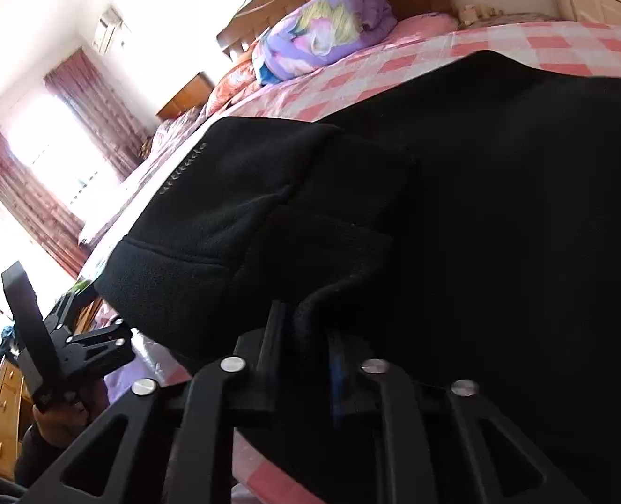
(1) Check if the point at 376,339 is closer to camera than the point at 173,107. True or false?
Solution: True
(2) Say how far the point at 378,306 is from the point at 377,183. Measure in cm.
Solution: Approximately 7.0 cm
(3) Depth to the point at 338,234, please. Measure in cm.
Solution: Approximately 14.4 cm
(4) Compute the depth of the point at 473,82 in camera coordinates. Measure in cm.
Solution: Approximately 17.0 cm
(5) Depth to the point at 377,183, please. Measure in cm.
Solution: Approximately 16.0 cm
